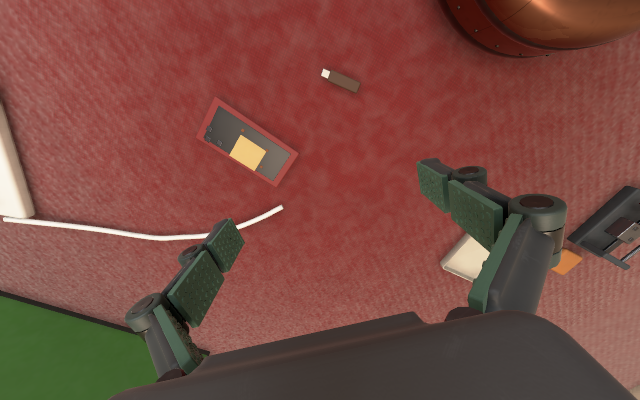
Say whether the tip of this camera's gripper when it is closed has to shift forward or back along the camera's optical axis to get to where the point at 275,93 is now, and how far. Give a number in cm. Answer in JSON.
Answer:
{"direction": "forward", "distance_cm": 42.4}

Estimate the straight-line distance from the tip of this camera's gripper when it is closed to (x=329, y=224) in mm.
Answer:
591

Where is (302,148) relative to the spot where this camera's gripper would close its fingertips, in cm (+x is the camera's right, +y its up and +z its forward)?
(-5.3, 15.0, 48.3)

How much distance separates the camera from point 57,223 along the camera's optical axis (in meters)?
0.717

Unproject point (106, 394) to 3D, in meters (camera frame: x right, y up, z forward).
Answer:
(-0.712, -0.649, 0.768)

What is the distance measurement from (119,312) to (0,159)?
633 millimetres

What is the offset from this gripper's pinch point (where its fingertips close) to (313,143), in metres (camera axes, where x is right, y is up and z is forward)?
(-0.021, 0.163, 0.478)

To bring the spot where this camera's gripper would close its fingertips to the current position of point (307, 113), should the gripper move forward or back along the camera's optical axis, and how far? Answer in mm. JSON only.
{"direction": "forward", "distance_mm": 445}

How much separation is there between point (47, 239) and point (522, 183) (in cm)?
154.4

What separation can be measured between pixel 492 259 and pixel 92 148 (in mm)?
919

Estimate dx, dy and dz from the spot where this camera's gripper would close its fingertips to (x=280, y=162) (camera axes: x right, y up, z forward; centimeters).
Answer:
(-11.6, 11.1, 48.7)

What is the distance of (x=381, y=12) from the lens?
52.7cm

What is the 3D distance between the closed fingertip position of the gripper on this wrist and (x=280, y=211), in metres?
0.580

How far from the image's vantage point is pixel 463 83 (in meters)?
0.588

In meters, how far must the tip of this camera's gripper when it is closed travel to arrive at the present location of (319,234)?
0.612

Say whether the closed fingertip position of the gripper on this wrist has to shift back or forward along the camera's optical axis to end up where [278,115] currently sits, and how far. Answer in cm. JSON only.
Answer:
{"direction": "forward", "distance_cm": 44.6}

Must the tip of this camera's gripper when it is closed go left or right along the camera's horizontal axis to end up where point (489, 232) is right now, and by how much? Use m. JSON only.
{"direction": "right", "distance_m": 0.068}

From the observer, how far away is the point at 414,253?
31.75 inches

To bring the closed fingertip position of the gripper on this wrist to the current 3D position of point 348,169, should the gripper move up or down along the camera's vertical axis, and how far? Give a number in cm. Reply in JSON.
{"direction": "up", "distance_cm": 9.4}

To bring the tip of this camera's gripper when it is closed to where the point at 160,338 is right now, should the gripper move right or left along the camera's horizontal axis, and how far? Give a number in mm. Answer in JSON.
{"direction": "left", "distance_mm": 61}
